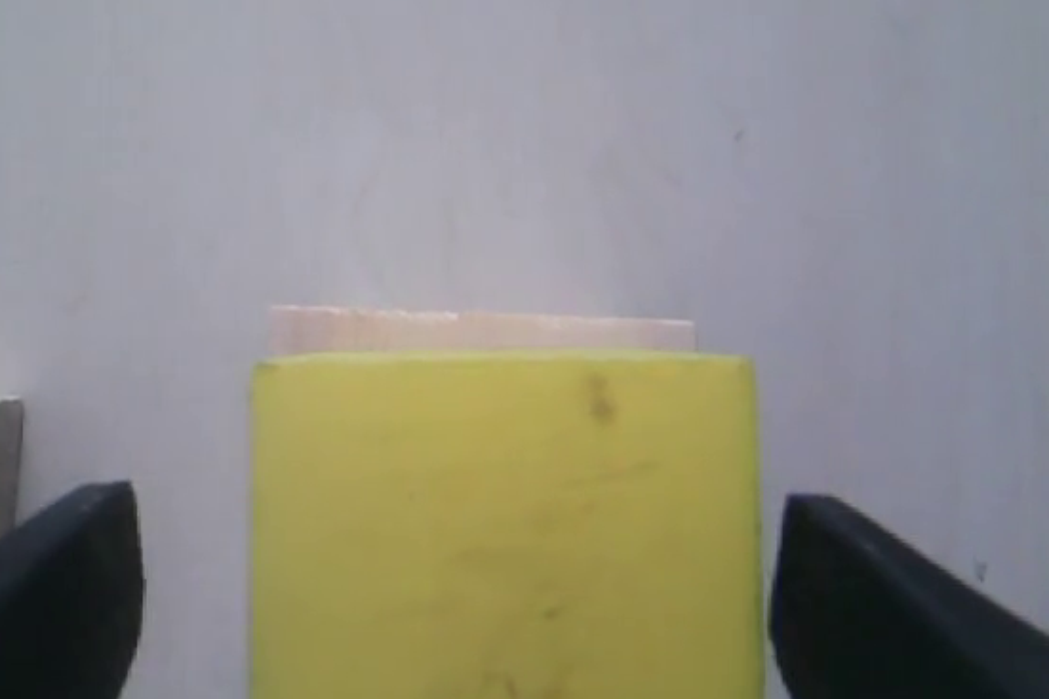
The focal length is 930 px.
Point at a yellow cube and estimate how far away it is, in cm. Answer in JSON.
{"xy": [501, 581], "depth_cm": 10.6}
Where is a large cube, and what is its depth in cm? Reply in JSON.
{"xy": [482, 328], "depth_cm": 17.4}
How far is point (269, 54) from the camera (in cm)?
24.9
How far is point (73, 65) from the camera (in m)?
0.248
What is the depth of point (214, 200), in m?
0.247
